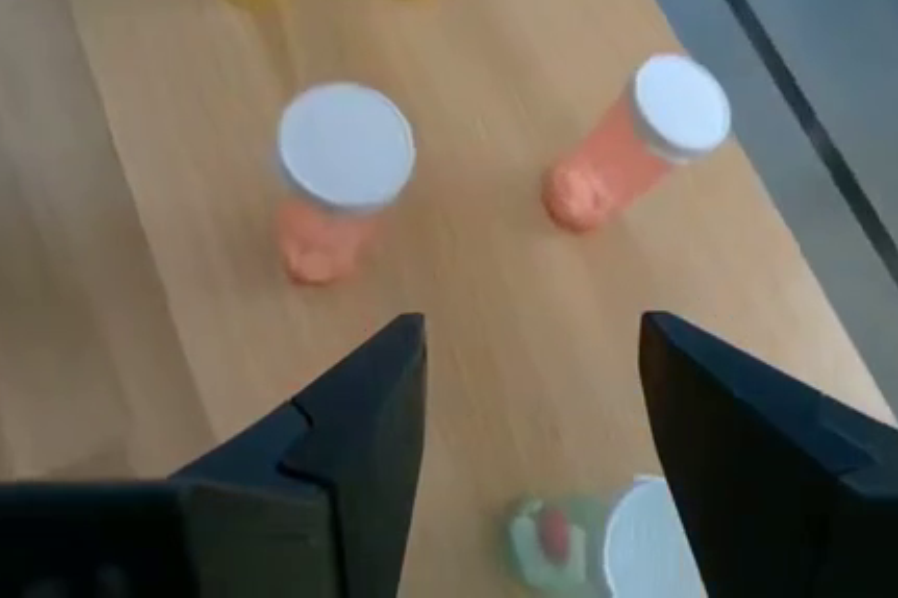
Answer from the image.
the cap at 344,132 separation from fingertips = 5.6 centimeters.
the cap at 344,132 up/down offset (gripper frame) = Up 2.6 centimeters.
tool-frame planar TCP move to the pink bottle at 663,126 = Right 3.2 centimeters / up 2.2 centimeters.
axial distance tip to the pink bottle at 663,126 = 6.1 centimeters.
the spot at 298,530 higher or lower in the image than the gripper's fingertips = Lower.
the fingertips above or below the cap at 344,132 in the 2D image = Below.
